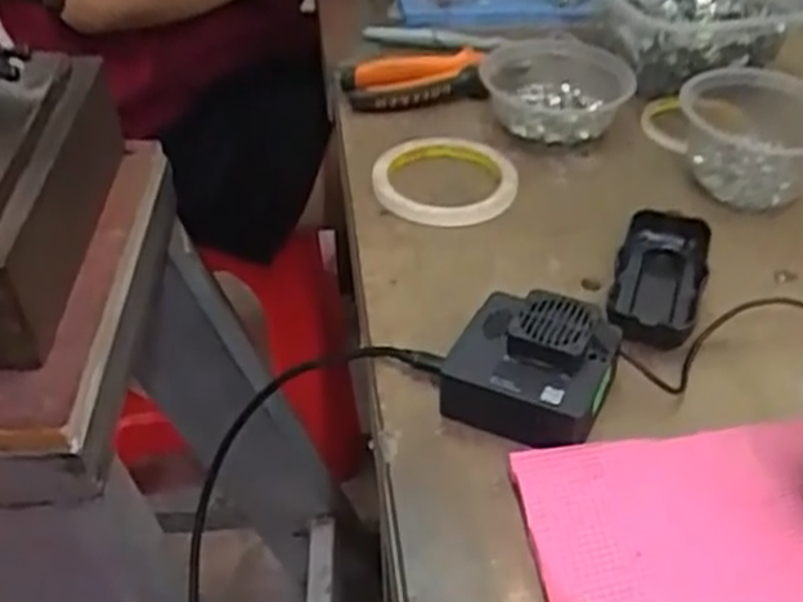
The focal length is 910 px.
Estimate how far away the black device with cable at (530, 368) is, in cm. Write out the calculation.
Endpoints: (441, 368), (616, 368)
True size ~ 9.0 cm
Size in pixels = 616 - 441 = 175 px
Depth = focal length * true size / size in pixels = 910 * 9.0 / 175 = 46.8 cm
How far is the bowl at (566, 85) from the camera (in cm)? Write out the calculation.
Endpoints: (479, 78), (636, 87)
True size ~ 12.3 cm
Size in pixels = sqrt((636 - 479)**2 + (87 - 78)**2) = 157 px
Depth = focal length * true size / size in pixels = 910 * 12.3 / 157 = 71.3 cm
